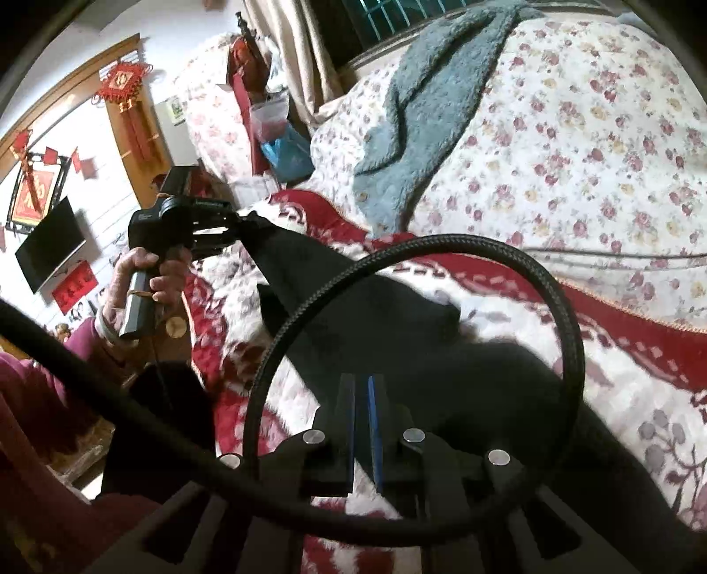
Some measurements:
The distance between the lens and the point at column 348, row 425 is 88 millimeters.
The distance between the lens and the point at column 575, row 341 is 63 millimeters.
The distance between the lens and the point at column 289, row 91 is 911 millimeters.
